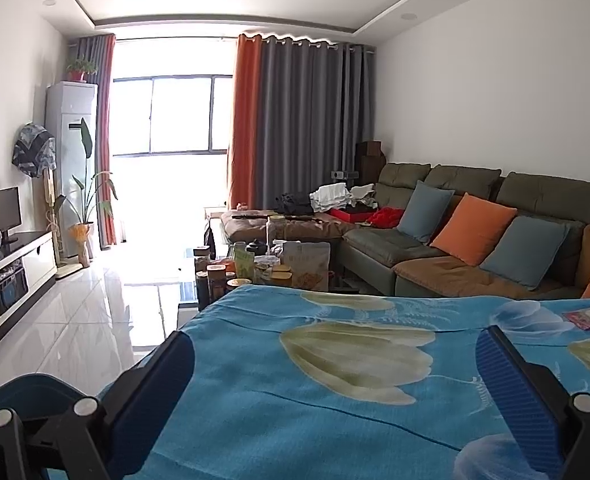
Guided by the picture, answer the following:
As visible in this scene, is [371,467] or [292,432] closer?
[371,467]

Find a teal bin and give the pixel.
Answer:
(29, 397)

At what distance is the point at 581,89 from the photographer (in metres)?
1.303

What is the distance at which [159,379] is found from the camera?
0.290 feet

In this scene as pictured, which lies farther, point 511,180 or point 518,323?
point 511,180

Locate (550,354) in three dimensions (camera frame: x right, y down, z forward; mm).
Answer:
(263, 124, 279)

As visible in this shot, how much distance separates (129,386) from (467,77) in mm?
2865

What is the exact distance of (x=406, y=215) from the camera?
2.342 m

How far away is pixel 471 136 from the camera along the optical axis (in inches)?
89.89

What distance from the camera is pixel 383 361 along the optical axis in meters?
0.309

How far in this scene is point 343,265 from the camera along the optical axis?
8.101 ft

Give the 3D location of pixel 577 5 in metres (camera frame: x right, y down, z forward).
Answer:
(1.573, -1.365, 1.147)

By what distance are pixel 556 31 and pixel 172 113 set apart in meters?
3.680

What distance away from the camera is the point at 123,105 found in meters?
3.407

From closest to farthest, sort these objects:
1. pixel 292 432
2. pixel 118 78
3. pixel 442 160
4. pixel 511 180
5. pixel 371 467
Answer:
pixel 371 467 → pixel 292 432 → pixel 511 180 → pixel 442 160 → pixel 118 78

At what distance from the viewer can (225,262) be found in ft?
4.568

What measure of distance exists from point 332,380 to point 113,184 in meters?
3.501

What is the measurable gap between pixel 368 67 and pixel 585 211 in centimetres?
314.7
